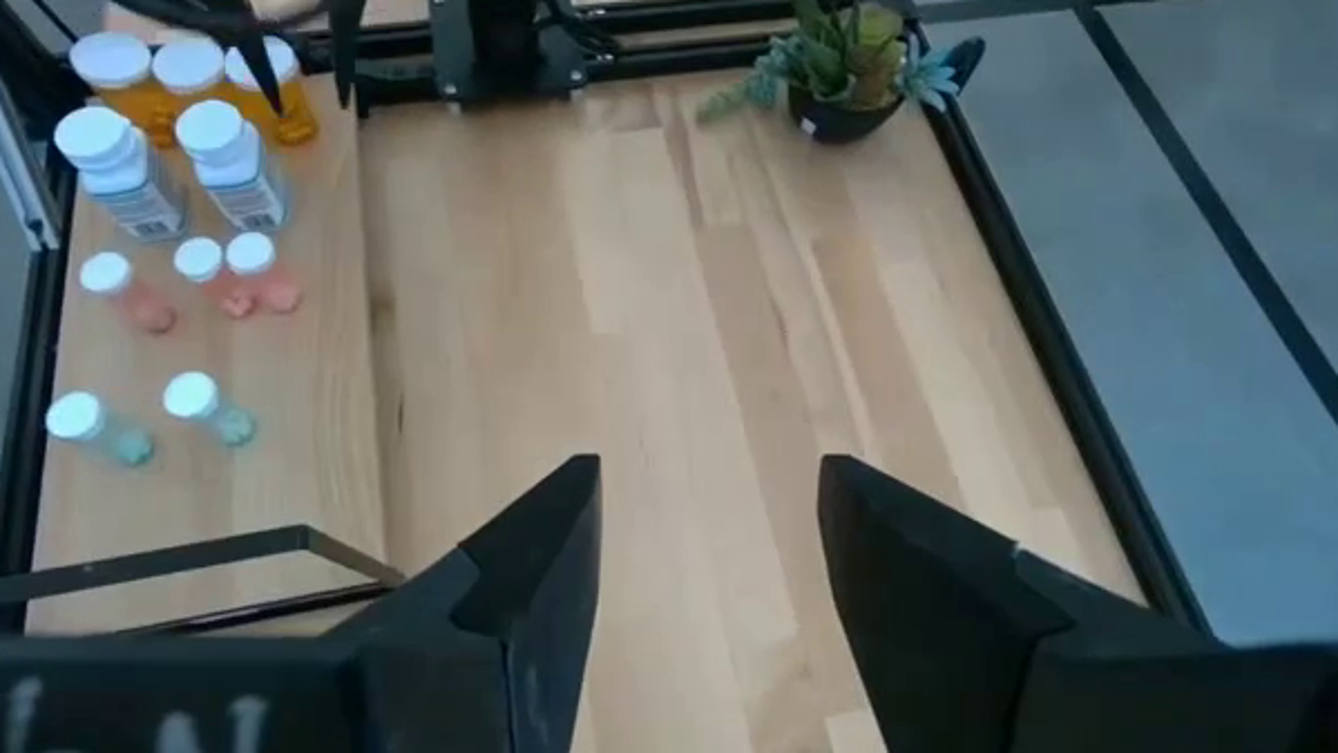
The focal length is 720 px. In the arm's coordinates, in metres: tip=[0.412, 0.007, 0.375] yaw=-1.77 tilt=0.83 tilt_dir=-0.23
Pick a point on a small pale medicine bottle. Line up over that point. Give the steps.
Small pale medicine bottle: at (83, 423)
Going straight down, the gripper lands at: (626, 676)
Error right in the picture ~ -0.297 m
Error up in the picture ~ 0.113 m
Picture right, in the arm's axes = (cos(yaw), sin(yaw)) = (cos(-1.77), sin(-1.77)) = (-0.198, -0.980)
Picture up, in the arm's axes = (-sin(yaw), cos(yaw)) = (0.980, -0.198)
Move = error right * picture right + error up * picture up = -0.297 * (-0.198, -0.980) + 0.113 * (0.980, -0.198) = (0.170, 0.269) m
Goal = tip + move = (0.412, 0.007) + (0.170, 0.269) = (0.582, 0.276) m
Distance to move = sqrt(0.170**2 + 0.269**2) = 0.318 m
Lined up to begin with (within 0.02 m)? 0.318 >= 0.02, so no
